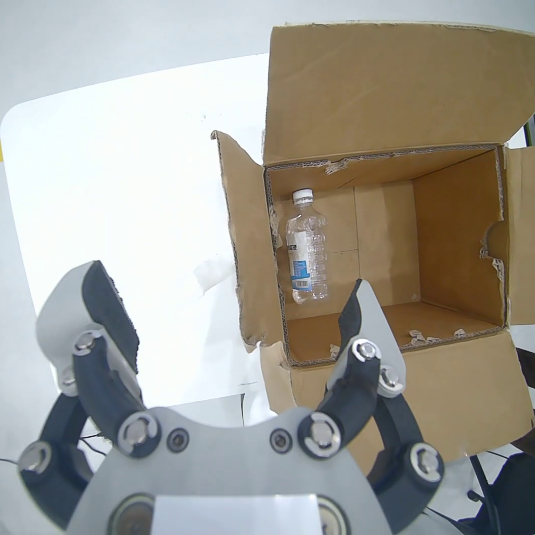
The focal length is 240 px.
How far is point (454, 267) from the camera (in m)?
0.35
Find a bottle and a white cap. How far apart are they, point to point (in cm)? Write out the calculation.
Bottle: at (304, 229), depth ≈ 37.8 cm
White cap: at (302, 194), depth ≈ 37.9 cm
Difference across the image ≈ 5.5 cm
Depth difference = 37.9 - 37.8 = 0.1 cm
Total distance = √(difference across the image² + depth difference²) = √(5.5² + 0.1²) = 5.5 cm
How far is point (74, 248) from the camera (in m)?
0.42
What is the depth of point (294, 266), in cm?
38.3
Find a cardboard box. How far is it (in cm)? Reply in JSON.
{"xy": [396, 121], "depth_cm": 23.1}
